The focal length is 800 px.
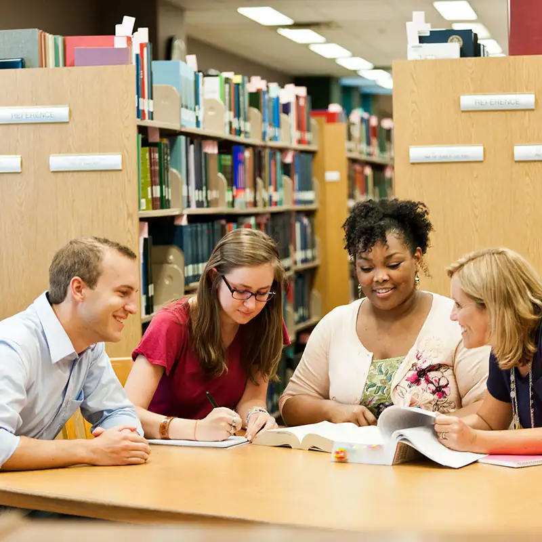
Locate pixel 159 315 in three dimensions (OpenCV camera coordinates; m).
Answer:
(-0.33, 0.13, 2.38)

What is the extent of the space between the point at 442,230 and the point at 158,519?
82.9 inches

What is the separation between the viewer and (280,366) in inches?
231

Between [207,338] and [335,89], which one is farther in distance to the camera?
[335,89]

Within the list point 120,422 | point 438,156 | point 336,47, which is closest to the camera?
point 120,422

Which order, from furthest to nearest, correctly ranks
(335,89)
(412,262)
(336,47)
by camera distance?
(335,89) > (336,47) > (412,262)

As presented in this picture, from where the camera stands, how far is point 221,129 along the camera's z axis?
4750mm

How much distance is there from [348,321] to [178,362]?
1.88 feet

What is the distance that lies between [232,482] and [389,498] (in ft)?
1.12

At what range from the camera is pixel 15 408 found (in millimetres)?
1782

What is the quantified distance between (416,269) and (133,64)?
4.94ft

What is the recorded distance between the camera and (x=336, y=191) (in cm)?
703

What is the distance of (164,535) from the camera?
34 cm

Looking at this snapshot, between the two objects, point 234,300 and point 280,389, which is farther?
point 280,389

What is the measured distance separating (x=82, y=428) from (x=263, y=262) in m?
1.05

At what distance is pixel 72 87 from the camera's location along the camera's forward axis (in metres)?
3.24

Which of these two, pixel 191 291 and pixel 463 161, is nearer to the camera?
pixel 463 161

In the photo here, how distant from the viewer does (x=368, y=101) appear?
50.0 feet

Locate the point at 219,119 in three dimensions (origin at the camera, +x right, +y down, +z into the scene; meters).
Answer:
(-0.30, -0.89, 4.71)

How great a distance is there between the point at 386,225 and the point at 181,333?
2.39 ft

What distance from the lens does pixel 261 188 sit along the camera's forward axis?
556cm

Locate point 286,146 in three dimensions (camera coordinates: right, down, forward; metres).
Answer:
(0.12, -0.97, 6.21)

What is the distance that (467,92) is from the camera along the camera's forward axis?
3238mm
